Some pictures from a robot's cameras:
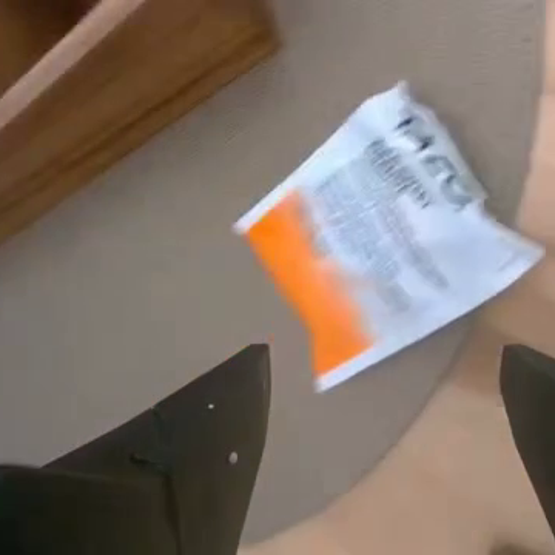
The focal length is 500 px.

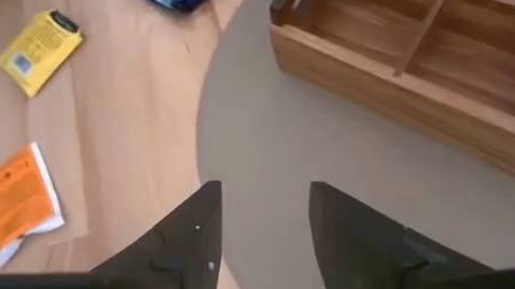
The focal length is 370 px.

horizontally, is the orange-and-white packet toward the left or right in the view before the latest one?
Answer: right
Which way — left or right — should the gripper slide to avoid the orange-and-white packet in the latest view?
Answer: right
